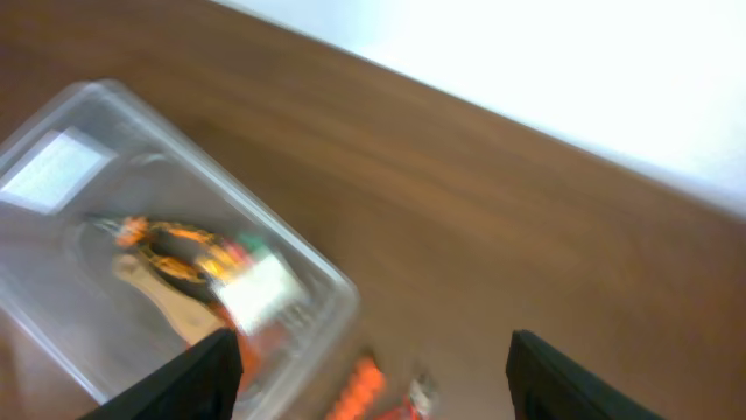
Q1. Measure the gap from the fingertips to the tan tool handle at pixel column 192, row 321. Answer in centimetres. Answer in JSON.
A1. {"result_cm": 33.3}

